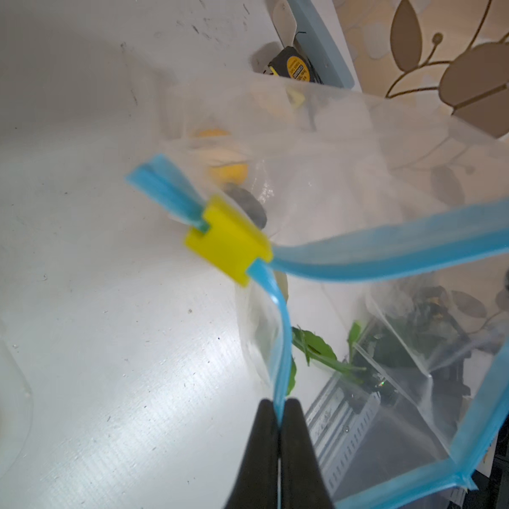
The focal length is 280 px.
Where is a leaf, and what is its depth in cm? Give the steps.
Pixel: (406, 32)
Edges: (390, 36), (421, 36)
Span in the image = 421 − 390 = 31 px
Real span ≈ 5.5 cm
Depth = focal length × real span / span in the image = 280 × 5.5 / 31 = 49.7 cm
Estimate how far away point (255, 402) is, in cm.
35.8
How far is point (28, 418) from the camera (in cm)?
22.6
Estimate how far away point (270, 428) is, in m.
0.078
